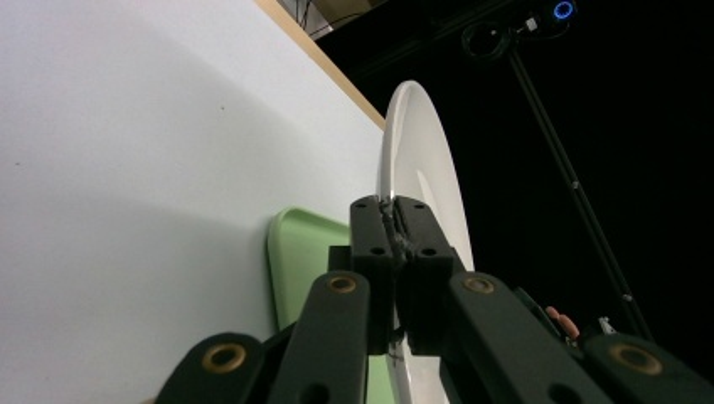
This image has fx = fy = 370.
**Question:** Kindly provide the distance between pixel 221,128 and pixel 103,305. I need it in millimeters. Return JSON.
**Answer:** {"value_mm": 135}

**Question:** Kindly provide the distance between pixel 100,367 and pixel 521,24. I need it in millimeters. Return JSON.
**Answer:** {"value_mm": 1366}

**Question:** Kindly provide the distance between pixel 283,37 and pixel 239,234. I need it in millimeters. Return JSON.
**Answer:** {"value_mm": 252}

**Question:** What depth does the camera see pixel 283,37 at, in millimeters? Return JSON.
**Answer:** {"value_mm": 387}

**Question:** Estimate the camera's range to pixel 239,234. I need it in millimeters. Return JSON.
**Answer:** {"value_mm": 228}

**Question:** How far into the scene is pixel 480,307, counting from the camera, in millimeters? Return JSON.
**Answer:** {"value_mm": 64}

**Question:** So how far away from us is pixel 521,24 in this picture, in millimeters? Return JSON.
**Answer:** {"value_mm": 1170}

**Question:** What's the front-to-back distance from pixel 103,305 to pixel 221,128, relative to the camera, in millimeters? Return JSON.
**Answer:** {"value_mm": 101}

